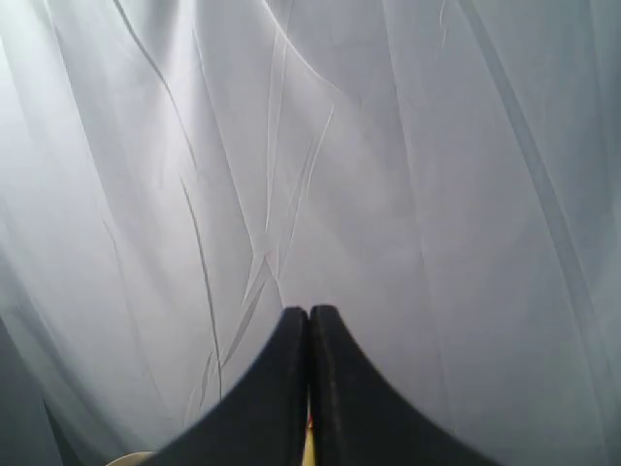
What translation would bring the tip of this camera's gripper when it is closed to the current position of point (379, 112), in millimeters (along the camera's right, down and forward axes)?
(102, -175, 560)

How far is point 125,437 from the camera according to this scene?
3.270 feet

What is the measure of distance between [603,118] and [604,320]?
0.920ft

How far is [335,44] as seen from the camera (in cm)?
67.2

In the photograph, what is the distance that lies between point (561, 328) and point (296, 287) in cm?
39.7

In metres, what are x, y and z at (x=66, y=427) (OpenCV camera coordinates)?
(-0.576, 0.511, 1.149)

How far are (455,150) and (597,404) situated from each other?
1.392 feet

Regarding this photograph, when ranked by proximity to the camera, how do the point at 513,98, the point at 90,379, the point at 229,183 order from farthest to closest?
the point at 90,379 > the point at 229,183 > the point at 513,98

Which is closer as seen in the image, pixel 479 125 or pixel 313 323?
pixel 313 323

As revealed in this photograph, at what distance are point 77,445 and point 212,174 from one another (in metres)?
0.830

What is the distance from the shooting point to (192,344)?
88.0 centimetres

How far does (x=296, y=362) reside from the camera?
0.089m

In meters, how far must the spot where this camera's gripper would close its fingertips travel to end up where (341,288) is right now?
0.656

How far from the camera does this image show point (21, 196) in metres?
0.869

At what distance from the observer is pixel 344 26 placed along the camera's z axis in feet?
2.177

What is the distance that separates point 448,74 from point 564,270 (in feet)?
1.045

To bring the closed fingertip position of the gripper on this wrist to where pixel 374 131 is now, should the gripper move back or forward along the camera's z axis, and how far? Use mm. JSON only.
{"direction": "forward", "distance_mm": 569}

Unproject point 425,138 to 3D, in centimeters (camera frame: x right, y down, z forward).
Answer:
(16.4, -10.5, 67.5)

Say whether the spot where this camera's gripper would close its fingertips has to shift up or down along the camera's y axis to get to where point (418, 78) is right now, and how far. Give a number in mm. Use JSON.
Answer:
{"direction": "up", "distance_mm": 216}

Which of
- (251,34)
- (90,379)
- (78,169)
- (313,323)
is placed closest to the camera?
(313,323)

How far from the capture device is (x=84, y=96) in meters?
0.785

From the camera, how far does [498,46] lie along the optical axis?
2.057ft

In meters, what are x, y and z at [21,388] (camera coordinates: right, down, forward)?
(-0.681, 0.418, 1.146)

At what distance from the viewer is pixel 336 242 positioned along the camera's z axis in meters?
0.747

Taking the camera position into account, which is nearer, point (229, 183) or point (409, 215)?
point (409, 215)

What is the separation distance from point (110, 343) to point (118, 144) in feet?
1.300

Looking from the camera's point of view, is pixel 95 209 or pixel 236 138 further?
pixel 95 209
